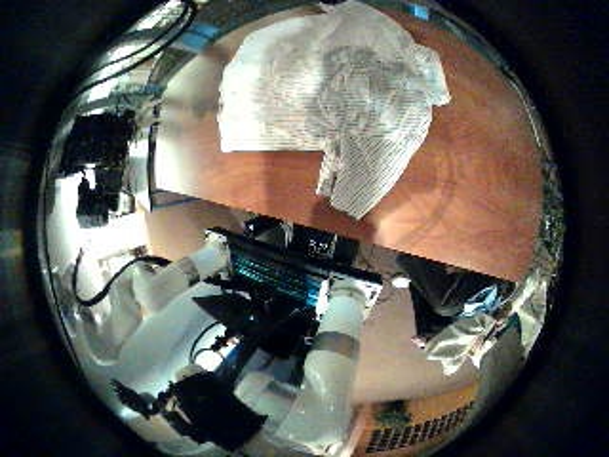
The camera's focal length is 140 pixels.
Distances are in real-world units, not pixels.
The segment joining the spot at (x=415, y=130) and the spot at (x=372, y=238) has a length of 181 millimeters.
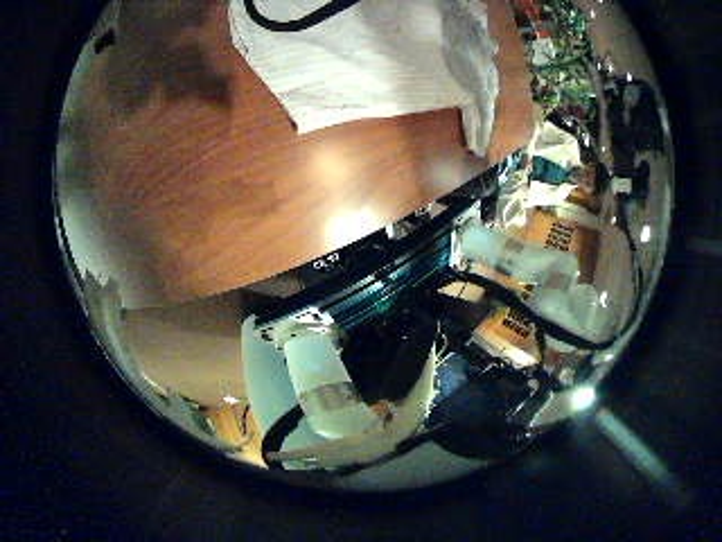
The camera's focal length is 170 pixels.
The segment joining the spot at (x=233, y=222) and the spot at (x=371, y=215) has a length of 144 millimeters.
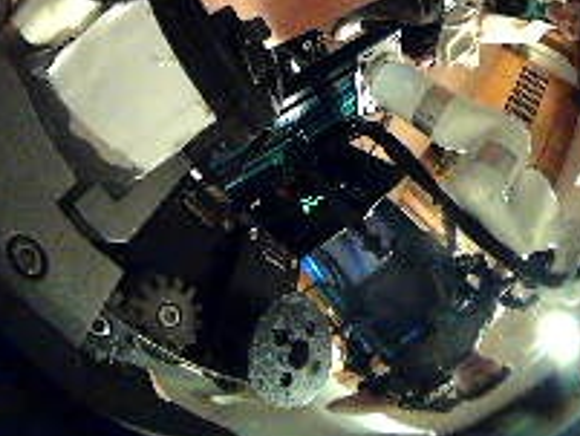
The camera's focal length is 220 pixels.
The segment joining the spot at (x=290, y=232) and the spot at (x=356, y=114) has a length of 280 millimeters.
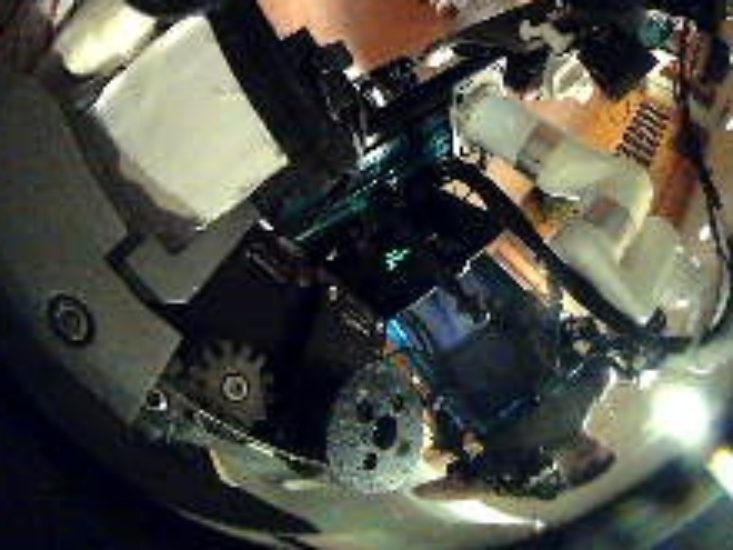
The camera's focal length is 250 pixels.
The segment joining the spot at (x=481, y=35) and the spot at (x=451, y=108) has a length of 499 millimeters.
